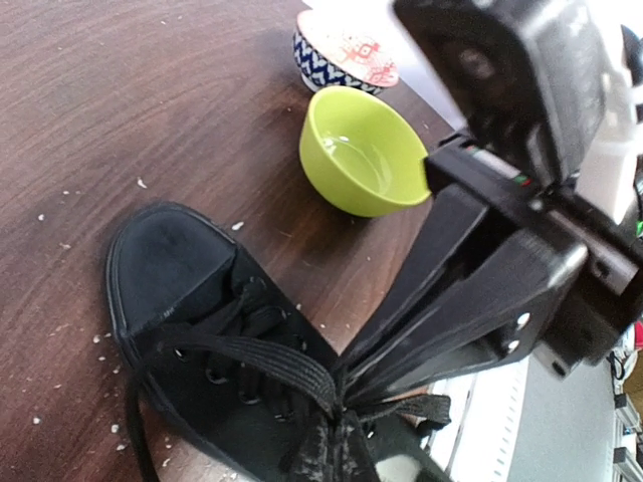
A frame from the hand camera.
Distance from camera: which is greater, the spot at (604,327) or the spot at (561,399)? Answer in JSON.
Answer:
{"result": "spot at (561,399)"}
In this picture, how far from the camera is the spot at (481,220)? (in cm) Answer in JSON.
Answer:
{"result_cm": 10.1}
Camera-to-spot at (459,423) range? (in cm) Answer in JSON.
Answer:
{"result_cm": 23.6}
